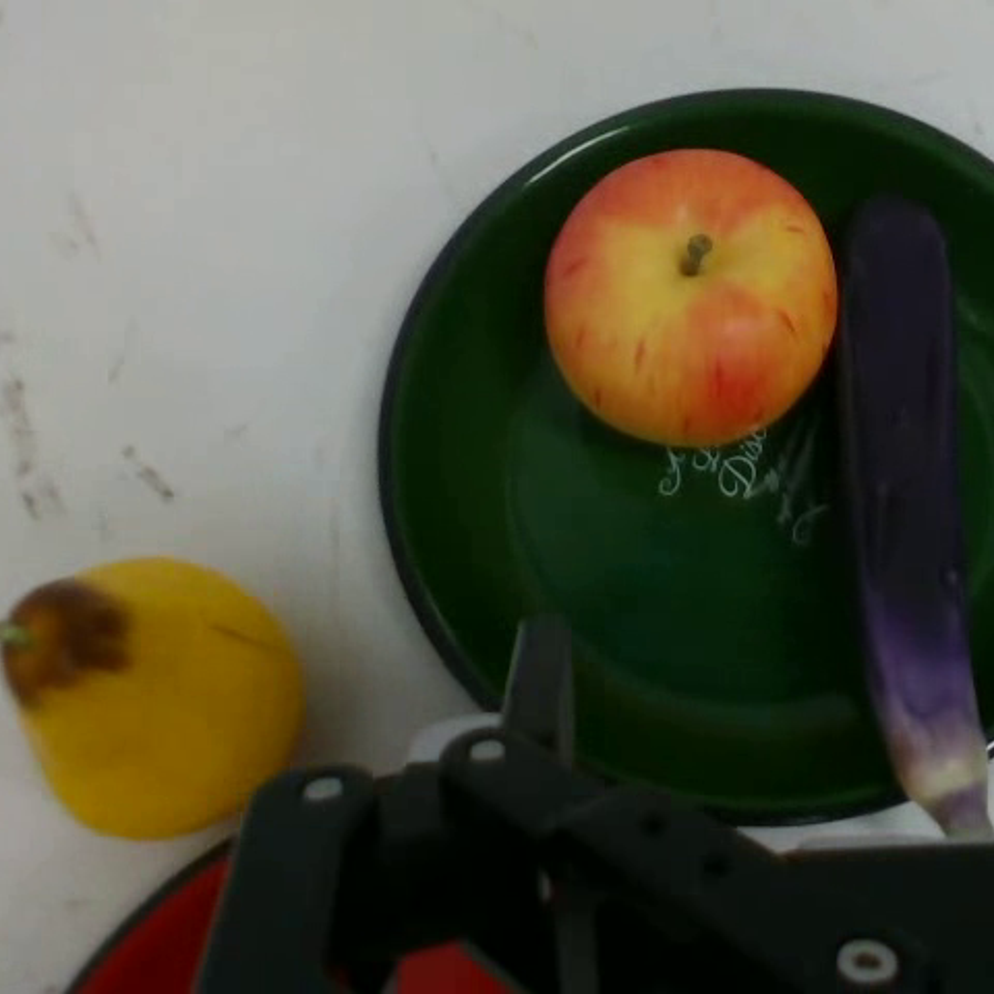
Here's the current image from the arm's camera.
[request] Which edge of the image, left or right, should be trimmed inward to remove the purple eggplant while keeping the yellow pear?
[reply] right
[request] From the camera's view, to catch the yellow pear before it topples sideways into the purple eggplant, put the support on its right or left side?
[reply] right
